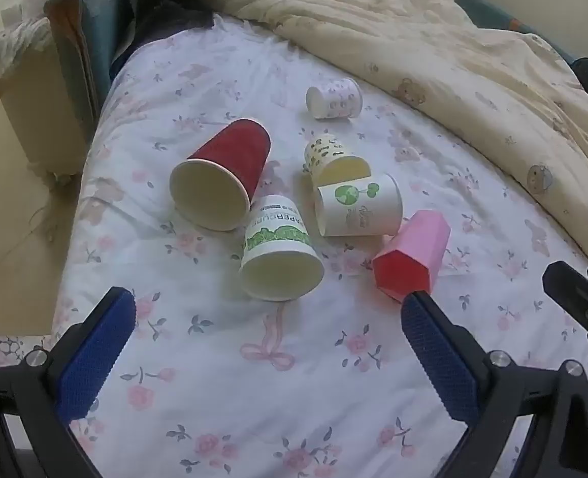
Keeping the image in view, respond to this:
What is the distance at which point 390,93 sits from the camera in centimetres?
54.1

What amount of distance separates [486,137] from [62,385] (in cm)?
58.9

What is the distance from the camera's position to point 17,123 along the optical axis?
0.58 metres

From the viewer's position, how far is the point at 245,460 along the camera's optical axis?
19.5 centimetres

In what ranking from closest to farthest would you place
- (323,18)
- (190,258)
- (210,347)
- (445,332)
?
(445,332) → (210,347) → (190,258) → (323,18)

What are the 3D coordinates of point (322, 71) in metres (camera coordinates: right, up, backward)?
(0.064, 0.335, -0.568)

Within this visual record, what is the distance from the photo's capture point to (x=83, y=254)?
10.22 inches

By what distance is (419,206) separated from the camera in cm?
39.7

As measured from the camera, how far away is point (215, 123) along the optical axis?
417 mm

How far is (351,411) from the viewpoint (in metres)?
0.24

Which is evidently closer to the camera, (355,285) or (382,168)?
(355,285)

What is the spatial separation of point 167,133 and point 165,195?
11.2 centimetres

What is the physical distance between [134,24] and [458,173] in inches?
24.61

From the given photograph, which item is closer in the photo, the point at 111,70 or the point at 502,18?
the point at 111,70

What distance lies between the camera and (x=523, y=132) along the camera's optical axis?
1.392ft

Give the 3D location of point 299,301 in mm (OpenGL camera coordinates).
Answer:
(6, -59, -294)

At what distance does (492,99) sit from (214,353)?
0.63 meters

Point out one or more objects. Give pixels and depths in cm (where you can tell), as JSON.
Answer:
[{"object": "green printed band", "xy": [278, 235]}, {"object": "pale yellow patterned paper cup", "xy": [332, 158], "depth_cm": 32.6}, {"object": "green tree logo", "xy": [347, 195], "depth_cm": 30.7}]
